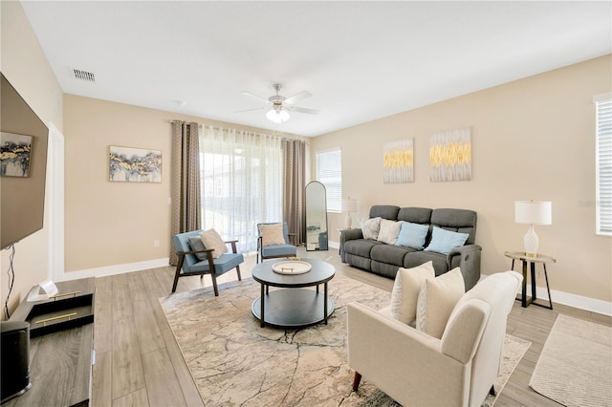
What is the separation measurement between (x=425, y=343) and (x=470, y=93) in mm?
3949

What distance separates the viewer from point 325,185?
6605mm

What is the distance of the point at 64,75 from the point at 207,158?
2.27 metres

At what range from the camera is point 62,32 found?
2.44 meters

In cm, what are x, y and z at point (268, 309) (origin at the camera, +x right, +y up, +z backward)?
(-41, -116, -286)

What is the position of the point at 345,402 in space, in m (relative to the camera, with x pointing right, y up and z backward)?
(0.25, -1.28, -1.67)

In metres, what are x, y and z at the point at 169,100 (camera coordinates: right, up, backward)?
(-2.19, 1.65, -4.18)

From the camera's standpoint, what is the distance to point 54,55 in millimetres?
2844

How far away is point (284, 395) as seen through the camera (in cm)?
174

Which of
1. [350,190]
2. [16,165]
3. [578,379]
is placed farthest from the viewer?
[350,190]

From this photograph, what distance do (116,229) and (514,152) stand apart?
6083 millimetres

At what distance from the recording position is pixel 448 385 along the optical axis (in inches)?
48.8

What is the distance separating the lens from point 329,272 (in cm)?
283

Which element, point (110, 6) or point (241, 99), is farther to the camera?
point (241, 99)

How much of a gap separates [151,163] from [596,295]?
6.42 metres

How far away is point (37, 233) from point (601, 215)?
232 inches

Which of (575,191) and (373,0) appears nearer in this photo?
(373,0)

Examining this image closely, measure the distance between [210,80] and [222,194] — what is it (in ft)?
7.88

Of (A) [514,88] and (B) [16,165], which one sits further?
(A) [514,88]

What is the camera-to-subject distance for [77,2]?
6.82 ft

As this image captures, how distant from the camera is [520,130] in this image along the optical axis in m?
3.43

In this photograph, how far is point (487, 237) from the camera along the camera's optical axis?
3.75m

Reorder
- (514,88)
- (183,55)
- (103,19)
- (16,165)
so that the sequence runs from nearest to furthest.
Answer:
1. (16,165)
2. (103,19)
3. (183,55)
4. (514,88)
